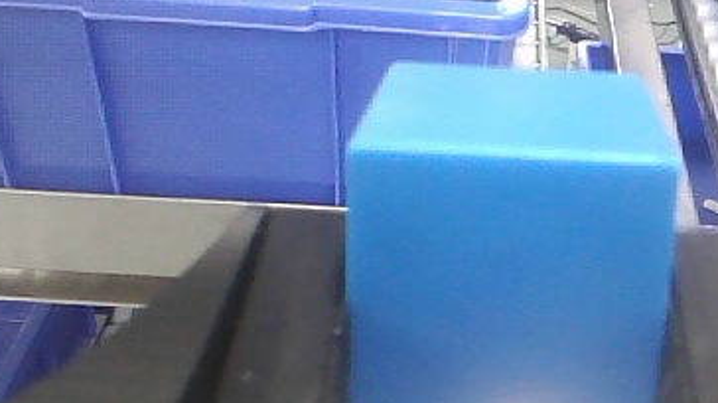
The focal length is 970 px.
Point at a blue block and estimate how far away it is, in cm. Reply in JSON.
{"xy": [513, 194], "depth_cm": 9.5}
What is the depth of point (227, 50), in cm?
53.6
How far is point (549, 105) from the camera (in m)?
0.104
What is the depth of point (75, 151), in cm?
58.6
